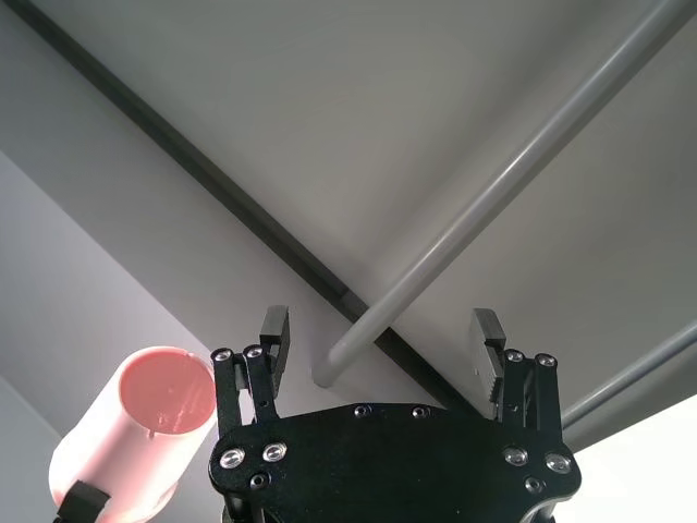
nearer the camera? point column 51, row 22 or point column 239, row 284
=> point column 239, row 284
Give the depth of point column 461, row 379 relative to the camera.
=> 0.974 m
how far is point column 512, row 148 from point column 461, row 379 in real life
=> 0.510 m
